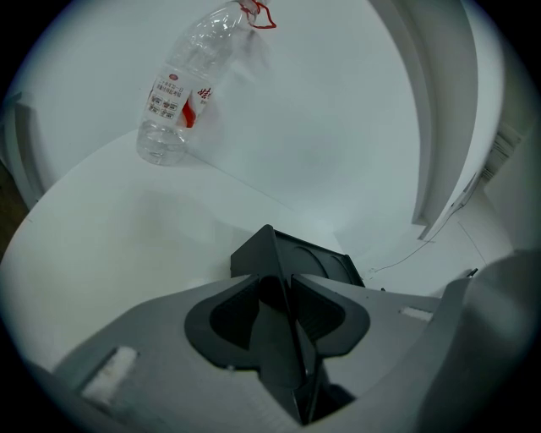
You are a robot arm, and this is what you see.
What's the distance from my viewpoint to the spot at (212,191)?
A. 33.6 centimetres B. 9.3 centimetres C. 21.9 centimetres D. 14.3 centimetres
C.

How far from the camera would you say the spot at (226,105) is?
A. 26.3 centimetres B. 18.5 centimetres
B.

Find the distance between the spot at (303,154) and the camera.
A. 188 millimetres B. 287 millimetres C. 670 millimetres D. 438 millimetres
B.

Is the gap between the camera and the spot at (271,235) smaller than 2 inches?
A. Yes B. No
B.

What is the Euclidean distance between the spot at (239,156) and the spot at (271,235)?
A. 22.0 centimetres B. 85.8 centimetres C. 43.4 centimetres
A.

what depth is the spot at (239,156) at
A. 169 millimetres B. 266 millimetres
B.

